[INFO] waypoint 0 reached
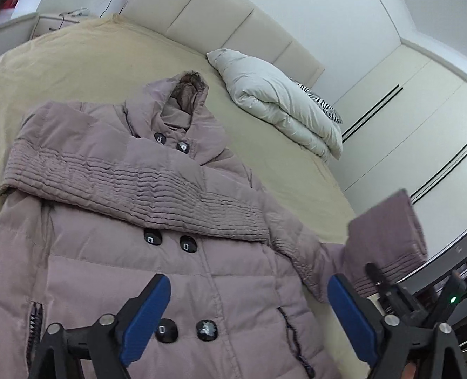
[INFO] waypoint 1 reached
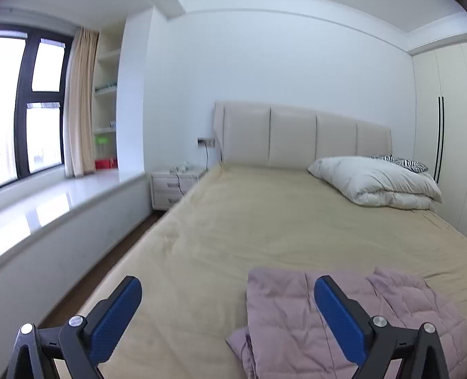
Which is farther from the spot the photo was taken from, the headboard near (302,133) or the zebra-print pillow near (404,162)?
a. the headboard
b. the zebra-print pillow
a

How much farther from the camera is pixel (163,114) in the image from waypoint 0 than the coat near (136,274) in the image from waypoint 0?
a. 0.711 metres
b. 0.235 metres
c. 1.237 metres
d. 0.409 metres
b

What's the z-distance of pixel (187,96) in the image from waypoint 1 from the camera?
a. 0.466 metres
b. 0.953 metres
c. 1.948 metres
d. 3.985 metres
c

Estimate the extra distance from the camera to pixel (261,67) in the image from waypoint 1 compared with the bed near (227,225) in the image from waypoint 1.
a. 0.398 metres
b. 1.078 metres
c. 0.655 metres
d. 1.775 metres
b

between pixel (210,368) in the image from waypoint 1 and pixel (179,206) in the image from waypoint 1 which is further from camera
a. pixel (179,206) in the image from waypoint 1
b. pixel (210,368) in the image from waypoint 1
a

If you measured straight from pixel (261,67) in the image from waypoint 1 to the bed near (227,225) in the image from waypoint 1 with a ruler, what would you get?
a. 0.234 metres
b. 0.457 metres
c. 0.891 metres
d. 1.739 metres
d

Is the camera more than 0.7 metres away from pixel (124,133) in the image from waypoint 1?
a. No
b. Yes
b

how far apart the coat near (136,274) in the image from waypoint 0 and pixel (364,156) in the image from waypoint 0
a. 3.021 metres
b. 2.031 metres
b

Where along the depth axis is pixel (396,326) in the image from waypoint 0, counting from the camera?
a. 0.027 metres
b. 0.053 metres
b

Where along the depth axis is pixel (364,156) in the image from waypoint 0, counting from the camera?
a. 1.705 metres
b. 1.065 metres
a

